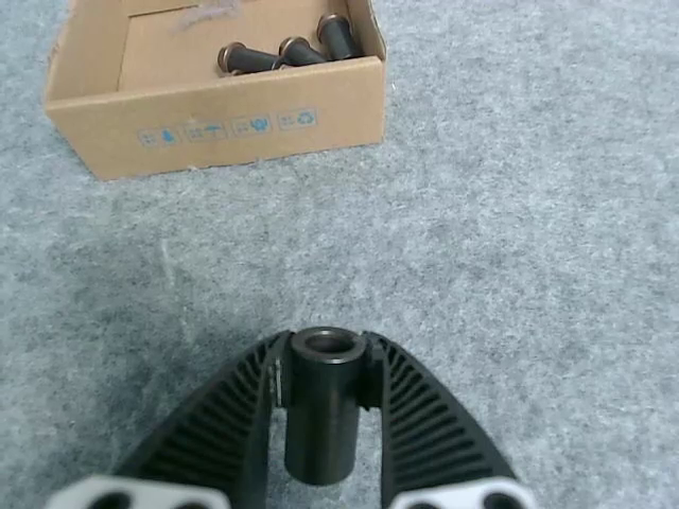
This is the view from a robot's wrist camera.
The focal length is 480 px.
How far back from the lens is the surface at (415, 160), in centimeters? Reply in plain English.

The surface at (415, 160) sits about 23.7 cm away.

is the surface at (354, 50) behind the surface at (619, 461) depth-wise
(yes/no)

yes

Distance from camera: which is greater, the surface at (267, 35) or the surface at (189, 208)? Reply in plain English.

That's the surface at (267, 35).

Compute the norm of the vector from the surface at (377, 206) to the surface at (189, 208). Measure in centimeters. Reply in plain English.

I'd say 9.0 cm.

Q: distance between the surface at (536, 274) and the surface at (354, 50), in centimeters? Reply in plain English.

15.3 cm or so.

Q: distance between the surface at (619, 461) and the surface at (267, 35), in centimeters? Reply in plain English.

Roughly 28.5 cm.

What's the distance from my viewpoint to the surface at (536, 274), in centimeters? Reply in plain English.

Maybe 20.0 cm.

